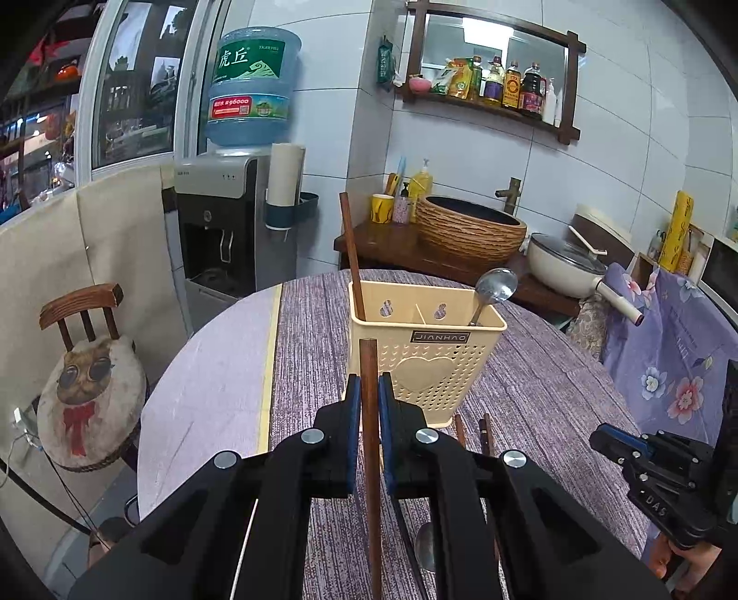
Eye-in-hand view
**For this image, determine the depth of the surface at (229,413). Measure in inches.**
around 11.2in

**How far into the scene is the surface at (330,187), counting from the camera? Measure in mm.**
around 821mm

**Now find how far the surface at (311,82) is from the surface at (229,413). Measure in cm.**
around 90.9cm

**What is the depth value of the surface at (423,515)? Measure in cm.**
around 21.6cm

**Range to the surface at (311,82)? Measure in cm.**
around 65.7cm

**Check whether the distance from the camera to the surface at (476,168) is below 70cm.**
no

